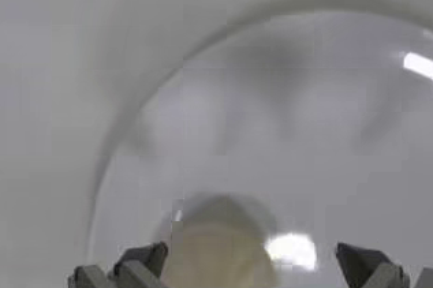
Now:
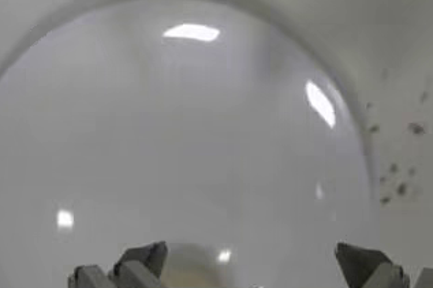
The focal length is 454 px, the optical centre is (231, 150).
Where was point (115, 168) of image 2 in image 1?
[254, 221]
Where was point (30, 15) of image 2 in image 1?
[136, 62]
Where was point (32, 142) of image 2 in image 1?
[160, 206]
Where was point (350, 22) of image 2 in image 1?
out of view
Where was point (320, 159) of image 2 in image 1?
out of view
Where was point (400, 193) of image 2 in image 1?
out of view
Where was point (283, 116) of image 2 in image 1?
out of view
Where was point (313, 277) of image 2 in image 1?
out of view
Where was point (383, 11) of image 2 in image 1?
out of view
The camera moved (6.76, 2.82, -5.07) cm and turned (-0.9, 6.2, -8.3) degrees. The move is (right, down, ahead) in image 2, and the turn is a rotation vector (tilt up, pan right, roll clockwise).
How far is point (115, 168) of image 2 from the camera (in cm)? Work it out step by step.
Match in image 1: (254, 221)
Lens distortion: small
Corrected for the turn = (254, 221) rotated by (0.9, -6.2, 8.3) degrees = (195, 213)
Shift in x = 195 − 115 = 80 px
Pixels from centre = 195 − 231 = -36 px
Depth = (focal length × move right − pixels from centre × move ahead) / shift = (454 × 6.76 − (-36) × (-5.07)) / 80 = (3069.04 − 182.52) / 80 = 2886.52 / 80 = 36.1 cm
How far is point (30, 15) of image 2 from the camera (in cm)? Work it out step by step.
Match in image 1: (136, 62)
Lens distortion: small
Corrected for the turn = (136, 62) rotated by (0.9, -6.2, 8.3) degrees = (98, 35)
Shift in x = 98 − 30 = 68 px
Pixels from centre = 98 − 231 = -133 px
Depth = (focal length × move right − pixels from centre × move ahead) / shift = (454 × 6.76 − (-133) × (-5.07)) / 68 = (3069.04 − 674.31) / 68 = 2394.73 / 68 = 35.2 cm
